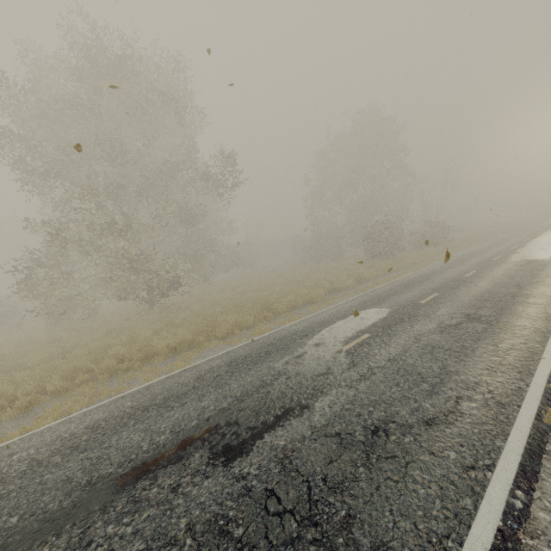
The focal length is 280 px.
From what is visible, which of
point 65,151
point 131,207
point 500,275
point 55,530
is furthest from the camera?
point 131,207

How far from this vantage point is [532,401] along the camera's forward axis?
4250 millimetres

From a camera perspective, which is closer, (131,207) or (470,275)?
(470,275)

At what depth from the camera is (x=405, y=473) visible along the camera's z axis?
3350 mm

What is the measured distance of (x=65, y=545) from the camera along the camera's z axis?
10.2ft

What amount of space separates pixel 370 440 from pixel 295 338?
488 centimetres

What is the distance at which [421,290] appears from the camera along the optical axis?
39.3 feet

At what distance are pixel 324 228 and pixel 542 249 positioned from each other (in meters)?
23.0

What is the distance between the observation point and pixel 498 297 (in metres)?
9.29

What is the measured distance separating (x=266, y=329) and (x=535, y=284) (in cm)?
1010

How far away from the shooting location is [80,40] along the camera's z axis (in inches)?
590

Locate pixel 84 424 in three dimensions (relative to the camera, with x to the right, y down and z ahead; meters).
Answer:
(-4.03, 3.15, 5.82)

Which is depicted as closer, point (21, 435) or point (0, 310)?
point (21, 435)

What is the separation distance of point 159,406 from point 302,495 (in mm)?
3898

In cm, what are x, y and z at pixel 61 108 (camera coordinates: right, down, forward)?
(-1175, -919, 1512)

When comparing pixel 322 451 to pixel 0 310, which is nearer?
pixel 322 451

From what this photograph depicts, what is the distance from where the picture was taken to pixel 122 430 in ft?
17.2

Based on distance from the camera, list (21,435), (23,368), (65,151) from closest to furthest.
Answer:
(21,435) → (23,368) → (65,151)

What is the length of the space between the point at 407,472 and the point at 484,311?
6856 mm

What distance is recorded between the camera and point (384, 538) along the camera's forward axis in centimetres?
269

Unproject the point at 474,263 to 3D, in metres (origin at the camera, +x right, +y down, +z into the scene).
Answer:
(11.63, -0.68, 16.08)

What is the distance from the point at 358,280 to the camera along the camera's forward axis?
17.9m
